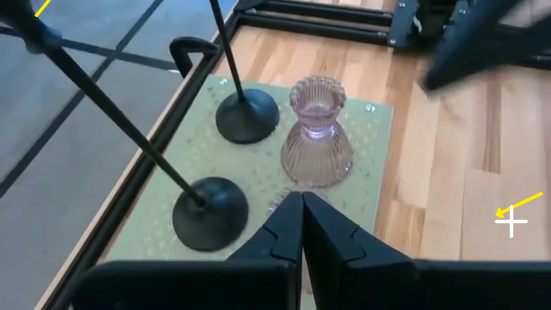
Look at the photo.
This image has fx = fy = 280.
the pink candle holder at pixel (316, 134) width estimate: 0.05 meters
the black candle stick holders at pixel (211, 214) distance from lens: 0.24 meters
